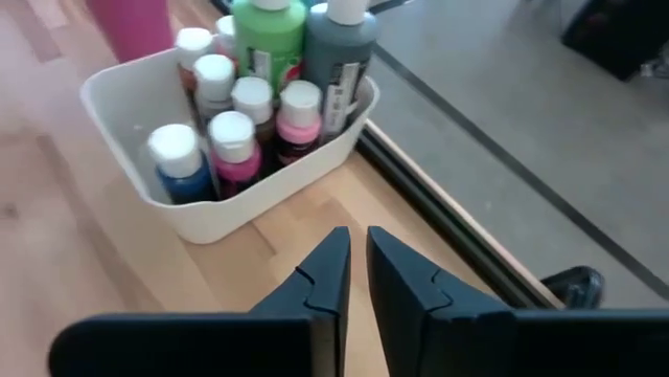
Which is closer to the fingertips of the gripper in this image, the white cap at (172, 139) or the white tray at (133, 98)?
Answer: the white cap
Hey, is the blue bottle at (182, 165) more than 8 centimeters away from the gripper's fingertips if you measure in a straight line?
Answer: yes
